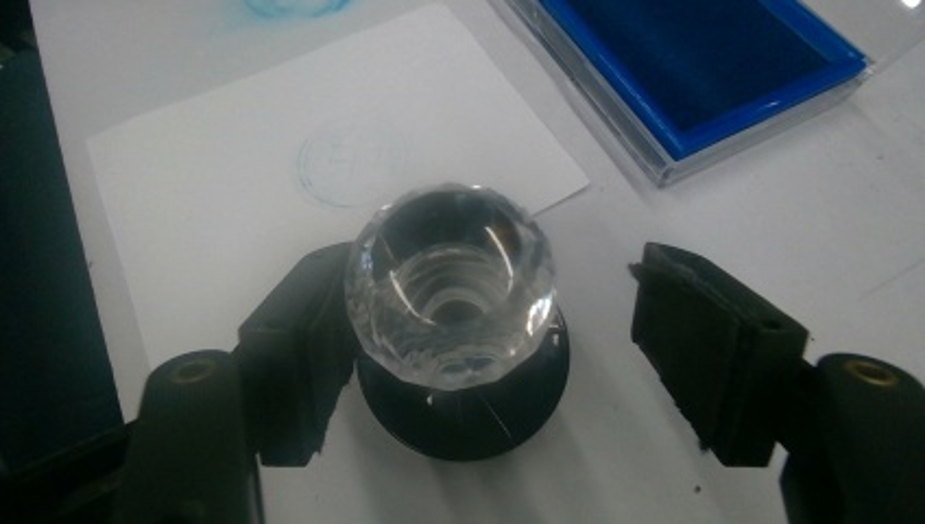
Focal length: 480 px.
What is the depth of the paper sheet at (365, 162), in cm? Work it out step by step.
Actual size ≈ 14.6 cm
Opposite edges: (120, 257), (521, 102)
Apparent size = √((521 − 120)² + (257 − 102)²) = 430 px
Distance from the camera = focal length × actual size ÷ apparent size = 480 × 14.6 ÷ 430 = 16.3 cm
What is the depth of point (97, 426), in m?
0.131
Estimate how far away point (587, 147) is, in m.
0.168
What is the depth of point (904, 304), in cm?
14.5
